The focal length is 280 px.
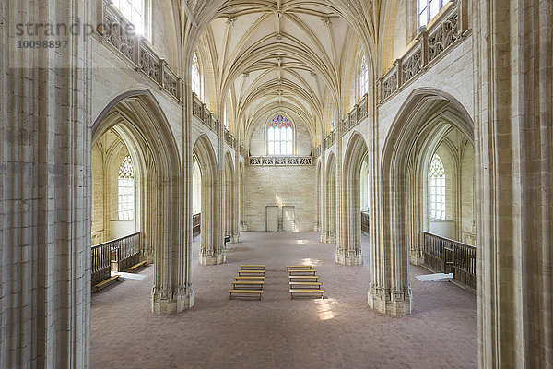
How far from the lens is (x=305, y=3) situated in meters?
12.8

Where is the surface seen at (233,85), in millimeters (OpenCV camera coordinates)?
(-3282, -7588, 21234)

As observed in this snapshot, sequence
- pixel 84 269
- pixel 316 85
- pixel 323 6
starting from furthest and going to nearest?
pixel 316 85
pixel 323 6
pixel 84 269

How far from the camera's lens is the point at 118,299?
33.5ft

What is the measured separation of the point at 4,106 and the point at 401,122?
8.81m

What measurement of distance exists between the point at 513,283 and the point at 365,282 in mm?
8314

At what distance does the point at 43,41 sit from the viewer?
12.8 feet

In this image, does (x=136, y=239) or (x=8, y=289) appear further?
(x=136, y=239)

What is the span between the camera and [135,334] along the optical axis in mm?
7648

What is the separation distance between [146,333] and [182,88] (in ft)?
25.8

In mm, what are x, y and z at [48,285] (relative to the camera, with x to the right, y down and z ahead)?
(-3238, 1432, 3936)

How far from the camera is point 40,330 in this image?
12.8ft

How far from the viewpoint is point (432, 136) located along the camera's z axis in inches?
583

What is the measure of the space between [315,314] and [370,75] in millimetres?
8493

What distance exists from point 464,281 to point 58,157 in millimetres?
14043

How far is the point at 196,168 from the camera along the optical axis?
97.6ft

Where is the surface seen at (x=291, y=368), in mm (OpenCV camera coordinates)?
(335, 4054, 6113)

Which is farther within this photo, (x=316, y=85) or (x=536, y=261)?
(x=316, y=85)

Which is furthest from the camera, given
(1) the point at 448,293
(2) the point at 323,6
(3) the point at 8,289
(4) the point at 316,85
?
(4) the point at 316,85

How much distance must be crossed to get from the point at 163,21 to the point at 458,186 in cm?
2019

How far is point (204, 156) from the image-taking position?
1493 centimetres

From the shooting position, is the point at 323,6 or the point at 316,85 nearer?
the point at 323,6

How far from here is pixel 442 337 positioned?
291 inches
